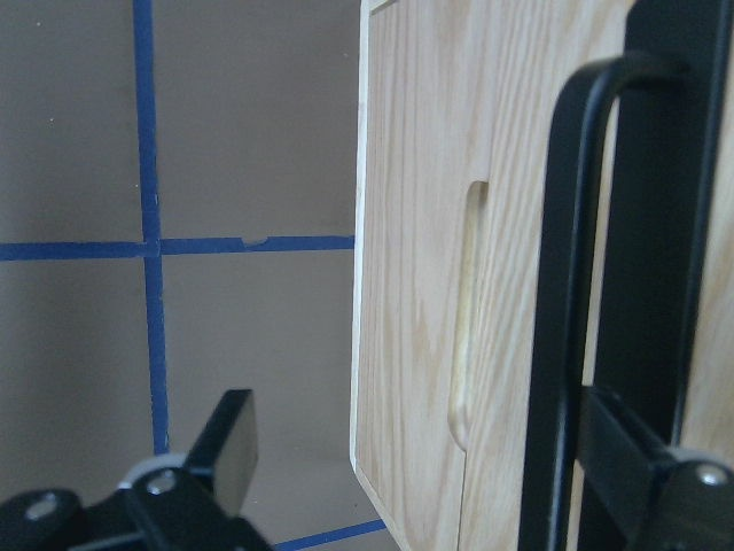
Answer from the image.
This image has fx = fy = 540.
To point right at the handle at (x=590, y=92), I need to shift 3.9 cm right and 8.6 cm up.
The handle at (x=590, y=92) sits 12.5 cm from the camera.
